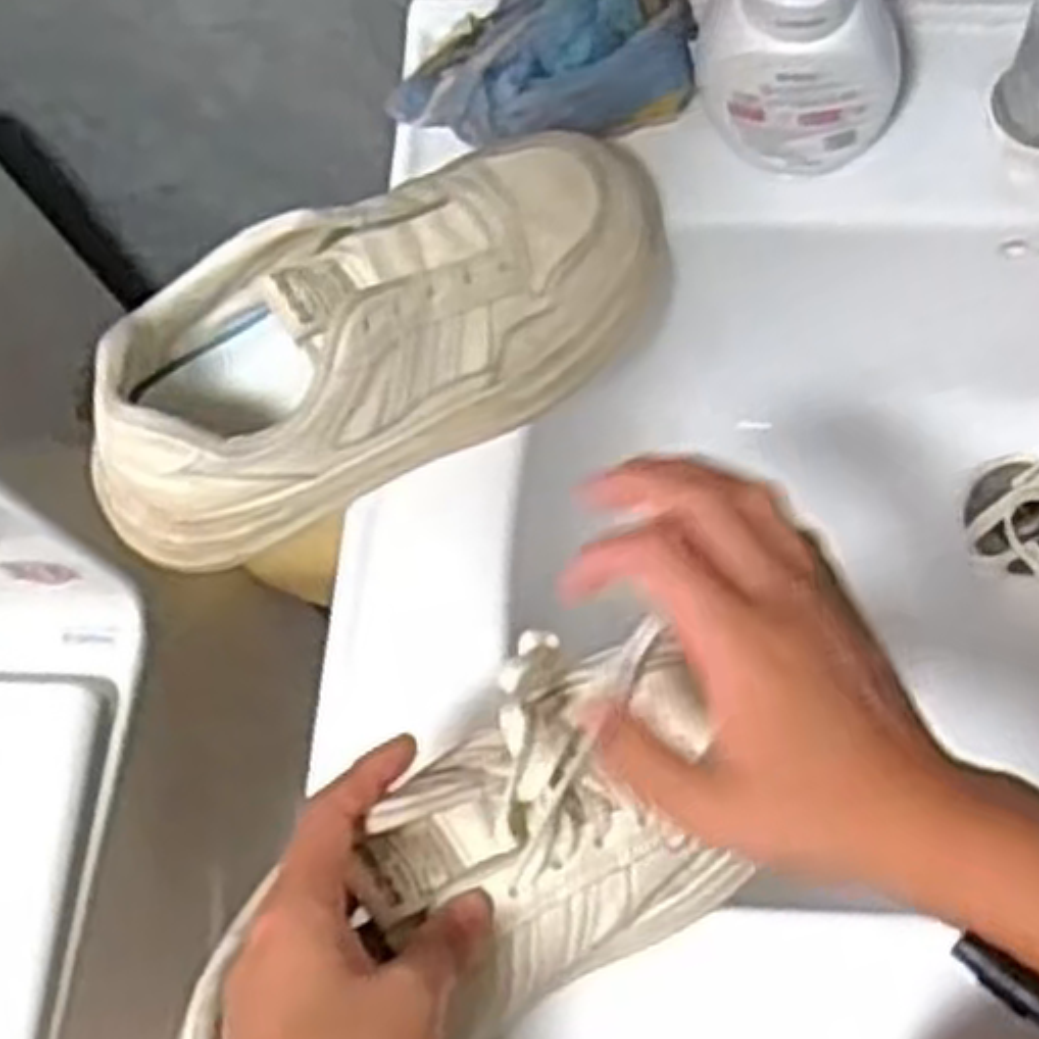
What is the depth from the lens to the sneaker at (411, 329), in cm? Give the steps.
Opposite edges: (107, 524), (643, 162)
Real span parallel to the image plane ≈ 25.5 cm
Span in pixels = √((643 - 107)² + (524 - 162)²) = 647 px
Focal length ≈ 1510 px
Depth = focal length · real span / span in pixels = 1510 · 25.5 / 647 = 59.5 cm
